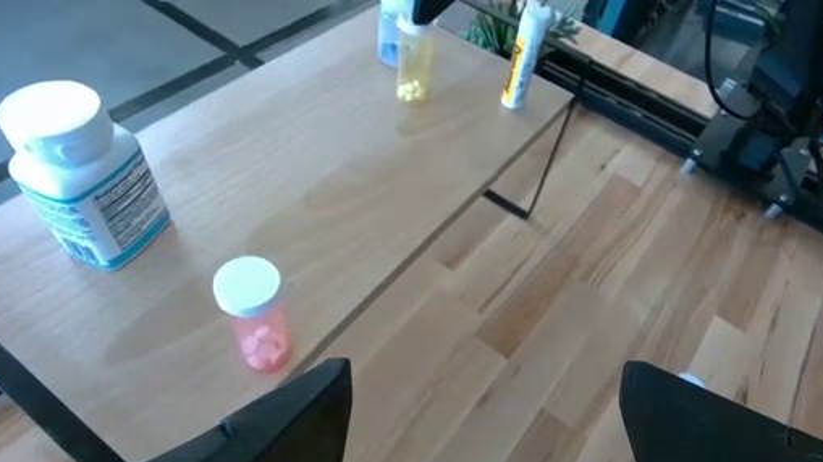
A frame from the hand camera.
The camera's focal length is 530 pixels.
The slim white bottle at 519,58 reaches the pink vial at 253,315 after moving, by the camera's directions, 13.1 cm to the left, 17.9 cm down and 16.4 cm back.
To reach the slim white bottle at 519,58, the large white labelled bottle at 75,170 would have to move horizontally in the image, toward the right.
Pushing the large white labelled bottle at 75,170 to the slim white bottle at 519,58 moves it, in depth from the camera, farther
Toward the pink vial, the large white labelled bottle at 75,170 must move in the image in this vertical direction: down.
